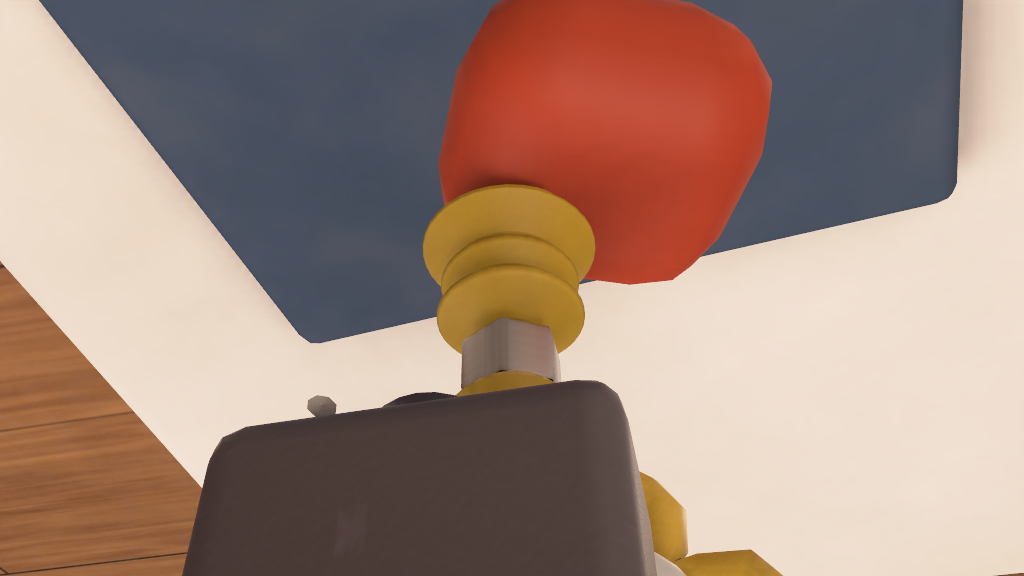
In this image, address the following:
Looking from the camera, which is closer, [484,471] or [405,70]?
[484,471]

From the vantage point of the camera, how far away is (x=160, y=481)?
1862 millimetres

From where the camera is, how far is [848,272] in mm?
356

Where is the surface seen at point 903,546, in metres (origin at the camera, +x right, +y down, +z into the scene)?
(0.218, 0.144, 0.522)

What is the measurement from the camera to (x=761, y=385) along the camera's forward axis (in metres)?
0.409

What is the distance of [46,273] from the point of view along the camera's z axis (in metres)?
0.351

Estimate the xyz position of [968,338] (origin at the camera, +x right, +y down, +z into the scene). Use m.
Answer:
(0.188, 0.021, 0.387)

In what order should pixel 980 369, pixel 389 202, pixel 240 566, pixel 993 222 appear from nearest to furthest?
pixel 240 566, pixel 389 202, pixel 993 222, pixel 980 369

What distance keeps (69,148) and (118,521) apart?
1.885 m

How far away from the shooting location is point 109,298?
14.23 inches

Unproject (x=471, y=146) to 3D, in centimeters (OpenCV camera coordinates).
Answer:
(-0.6, -2.0, 12.9)

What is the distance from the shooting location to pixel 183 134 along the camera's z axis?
0.281m

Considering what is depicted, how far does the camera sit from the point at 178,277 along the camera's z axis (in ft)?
1.159

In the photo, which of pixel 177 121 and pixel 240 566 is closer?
pixel 240 566

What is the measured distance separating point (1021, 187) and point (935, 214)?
0.029m

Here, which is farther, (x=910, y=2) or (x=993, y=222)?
(x=993, y=222)

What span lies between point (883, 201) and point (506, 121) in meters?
0.219

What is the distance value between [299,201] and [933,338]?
26.1 cm

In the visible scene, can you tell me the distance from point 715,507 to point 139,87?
0.350 meters

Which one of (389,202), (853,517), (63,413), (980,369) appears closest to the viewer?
(389,202)

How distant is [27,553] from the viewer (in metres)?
2.078

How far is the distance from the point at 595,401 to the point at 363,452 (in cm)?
1.7

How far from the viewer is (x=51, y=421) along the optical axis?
5.593 ft
